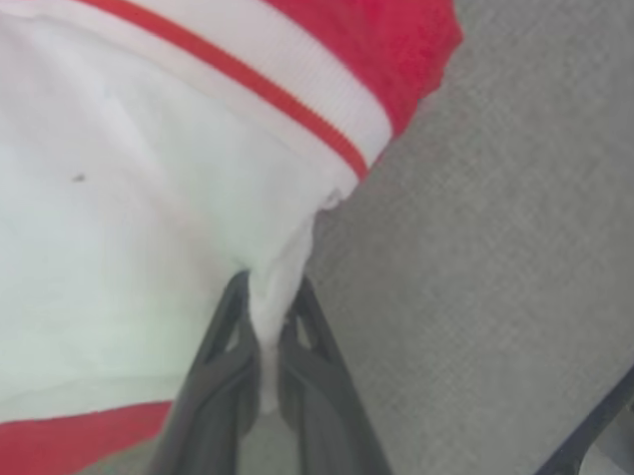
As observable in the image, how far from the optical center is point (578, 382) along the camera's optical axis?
161mm

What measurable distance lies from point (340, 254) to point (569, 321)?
0.258 feet

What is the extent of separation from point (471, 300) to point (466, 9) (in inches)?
3.56

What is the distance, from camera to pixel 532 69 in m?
0.16

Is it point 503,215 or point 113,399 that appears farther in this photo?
point 503,215

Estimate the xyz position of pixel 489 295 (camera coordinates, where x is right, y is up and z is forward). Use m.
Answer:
(0.054, -0.018, 0.155)

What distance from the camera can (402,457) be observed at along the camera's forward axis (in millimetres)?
152

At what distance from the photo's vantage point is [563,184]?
0.524 ft

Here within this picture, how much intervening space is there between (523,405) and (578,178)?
0.07 metres

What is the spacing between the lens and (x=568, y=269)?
0.16 meters

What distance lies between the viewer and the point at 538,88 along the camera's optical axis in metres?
0.16

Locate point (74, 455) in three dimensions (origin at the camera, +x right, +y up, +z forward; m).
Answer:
(-0.068, -0.061, 0.129)

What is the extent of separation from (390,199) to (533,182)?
4.7cm

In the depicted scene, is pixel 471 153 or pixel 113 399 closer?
pixel 113 399

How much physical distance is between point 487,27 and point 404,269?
0.08 metres

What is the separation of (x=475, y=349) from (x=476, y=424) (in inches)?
0.96

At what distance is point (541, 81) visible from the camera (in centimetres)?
15.8

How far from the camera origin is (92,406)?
0.13 m

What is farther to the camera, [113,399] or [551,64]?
[551,64]

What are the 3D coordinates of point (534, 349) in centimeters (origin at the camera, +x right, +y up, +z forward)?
(6.9, -3.6, 15.8)

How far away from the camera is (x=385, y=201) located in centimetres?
14.9
